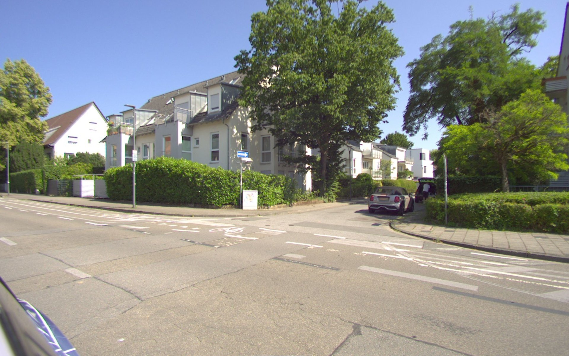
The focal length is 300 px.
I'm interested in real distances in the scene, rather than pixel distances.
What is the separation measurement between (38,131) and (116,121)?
20885mm

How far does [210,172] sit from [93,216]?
5965mm

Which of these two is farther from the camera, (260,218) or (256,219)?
(260,218)

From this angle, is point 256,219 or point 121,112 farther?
point 121,112

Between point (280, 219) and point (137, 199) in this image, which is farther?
point (137, 199)

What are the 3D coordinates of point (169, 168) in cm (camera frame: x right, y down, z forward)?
(-668, -49, 1795)

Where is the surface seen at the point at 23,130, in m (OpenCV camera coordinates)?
(-36.50, -6.47, 42.12)

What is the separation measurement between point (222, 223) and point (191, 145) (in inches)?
610

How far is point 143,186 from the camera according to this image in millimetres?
19708

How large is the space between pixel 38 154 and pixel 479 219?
51616 millimetres

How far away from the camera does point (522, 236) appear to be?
27.2 ft

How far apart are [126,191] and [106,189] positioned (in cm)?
289

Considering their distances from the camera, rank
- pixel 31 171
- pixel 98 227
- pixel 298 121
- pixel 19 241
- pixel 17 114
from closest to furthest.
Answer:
pixel 19 241, pixel 98 227, pixel 298 121, pixel 31 171, pixel 17 114

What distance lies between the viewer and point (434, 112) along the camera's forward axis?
27.6m

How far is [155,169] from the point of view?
1880 centimetres

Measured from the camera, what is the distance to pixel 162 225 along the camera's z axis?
35.3ft

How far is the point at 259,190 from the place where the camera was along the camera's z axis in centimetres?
1633

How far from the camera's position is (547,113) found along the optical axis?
1054 cm

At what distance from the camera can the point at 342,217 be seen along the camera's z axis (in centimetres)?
1444

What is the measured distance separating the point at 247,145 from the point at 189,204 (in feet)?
27.2

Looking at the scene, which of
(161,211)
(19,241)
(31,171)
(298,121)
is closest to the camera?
(19,241)

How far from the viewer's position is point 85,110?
5176cm

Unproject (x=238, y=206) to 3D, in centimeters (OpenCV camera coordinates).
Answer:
(-229, 154, 1628)
